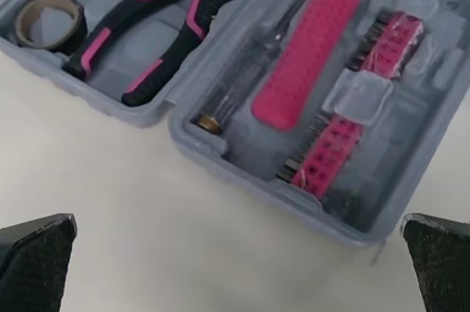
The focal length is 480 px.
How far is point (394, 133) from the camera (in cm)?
24.9
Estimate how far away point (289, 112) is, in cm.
24.4
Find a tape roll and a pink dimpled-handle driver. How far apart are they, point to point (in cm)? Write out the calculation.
Tape roll: pixel (29, 14), depth ≈ 28.6 cm
Pink dimpled-handle driver: pixel (278, 105), depth ≈ 24.4 cm
Gap across the image ≈ 15.5 cm
Depth gap = 28.6 - 24.4 = 4.2 cm
Straight-line distance = sqrt(gap across the image^2 + depth gap^2) = sqrt(15.5^2 + 4.2^2) = 16.1 cm
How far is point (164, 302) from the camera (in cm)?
22.7
